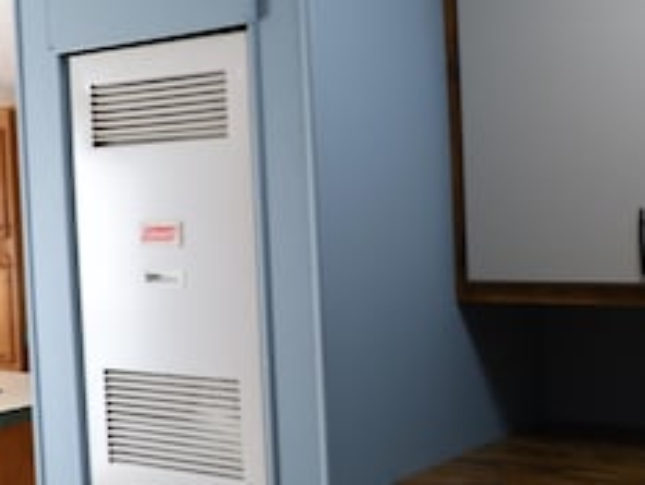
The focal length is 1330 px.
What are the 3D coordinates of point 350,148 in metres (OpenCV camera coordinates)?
(0.05, -0.17, 2.42)

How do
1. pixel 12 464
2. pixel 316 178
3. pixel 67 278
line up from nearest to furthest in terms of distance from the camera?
pixel 316 178
pixel 67 278
pixel 12 464

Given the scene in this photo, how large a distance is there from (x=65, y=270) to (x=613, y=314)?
1165 millimetres

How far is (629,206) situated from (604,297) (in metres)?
0.18

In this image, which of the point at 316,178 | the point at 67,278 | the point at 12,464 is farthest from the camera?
the point at 12,464

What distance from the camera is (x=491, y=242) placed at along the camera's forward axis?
257 centimetres

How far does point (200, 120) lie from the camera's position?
2.56m

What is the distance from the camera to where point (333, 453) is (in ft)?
7.92

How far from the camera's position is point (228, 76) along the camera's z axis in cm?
250

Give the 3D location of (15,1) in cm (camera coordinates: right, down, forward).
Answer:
(-67, -53, 289)

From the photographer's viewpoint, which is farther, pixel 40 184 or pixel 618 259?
pixel 40 184

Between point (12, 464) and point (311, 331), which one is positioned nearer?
point (311, 331)

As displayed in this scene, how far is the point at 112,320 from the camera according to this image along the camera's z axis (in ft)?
8.99

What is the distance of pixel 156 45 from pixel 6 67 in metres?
3.17

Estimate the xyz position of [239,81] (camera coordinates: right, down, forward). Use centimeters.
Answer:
(-16, -30, 248)

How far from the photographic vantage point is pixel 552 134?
2465 mm

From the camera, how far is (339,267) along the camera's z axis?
2410 millimetres

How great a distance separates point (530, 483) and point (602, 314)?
553 millimetres

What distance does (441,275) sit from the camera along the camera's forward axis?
2608 millimetres

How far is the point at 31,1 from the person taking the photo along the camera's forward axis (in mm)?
2848

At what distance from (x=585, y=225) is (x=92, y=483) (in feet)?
3.87

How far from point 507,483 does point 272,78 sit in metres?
0.85
